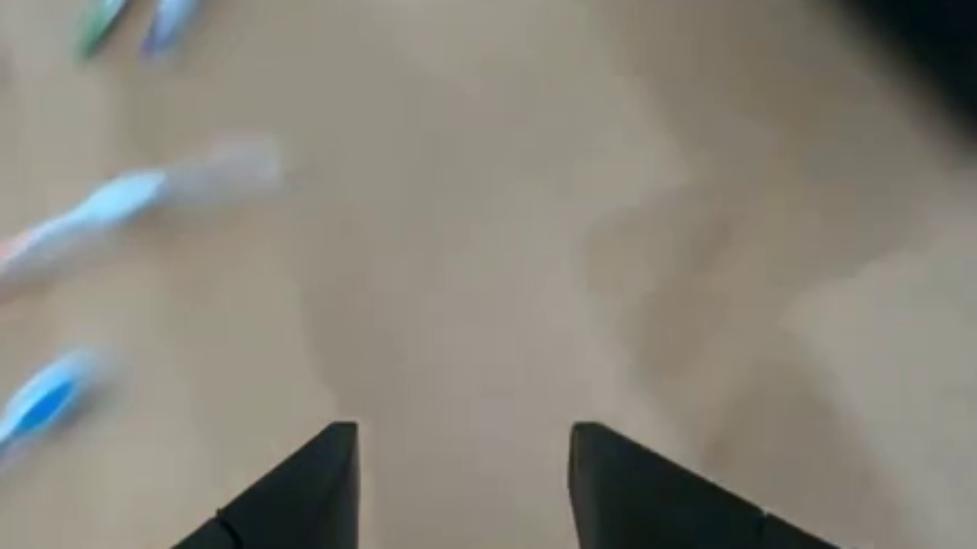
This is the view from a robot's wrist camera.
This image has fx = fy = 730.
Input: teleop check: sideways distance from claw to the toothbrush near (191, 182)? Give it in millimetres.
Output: 94 mm left
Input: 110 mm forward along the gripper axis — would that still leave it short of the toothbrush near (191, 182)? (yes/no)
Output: yes
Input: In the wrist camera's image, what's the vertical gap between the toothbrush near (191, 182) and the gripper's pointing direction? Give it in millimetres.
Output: 10 mm up
